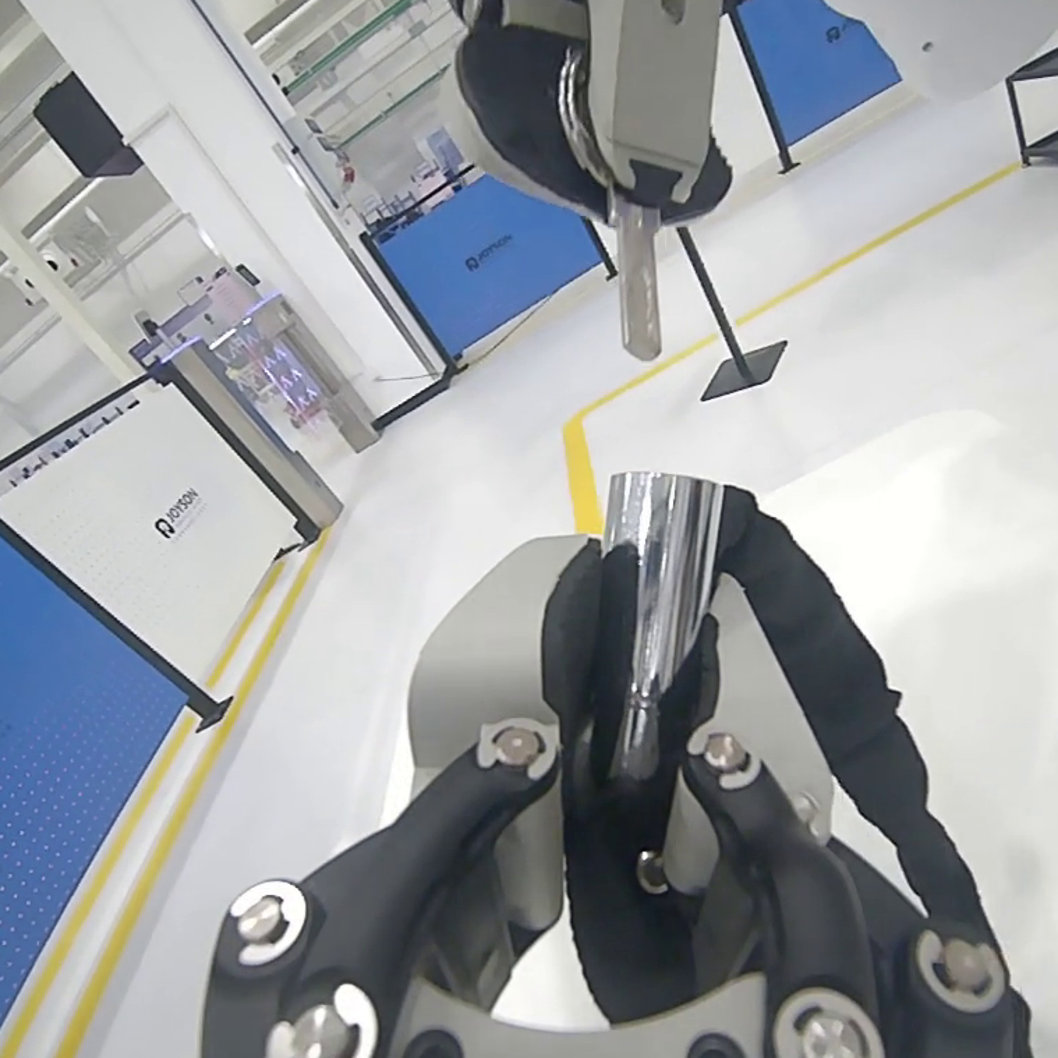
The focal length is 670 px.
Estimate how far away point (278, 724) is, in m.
2.320
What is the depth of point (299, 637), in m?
2.841
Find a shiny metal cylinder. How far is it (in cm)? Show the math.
Location: (658, 545)
Edges: (637, 782), (668, 474)
Size in pixels = √((668 - 637)² + (782 - 474)²) = 310 px
Physical size ≈ 5.0 cm
Depth = focal length × physical size / size in pixels = 670 × 5.0 / 310 = 10.8 cm
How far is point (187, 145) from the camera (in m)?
4.011
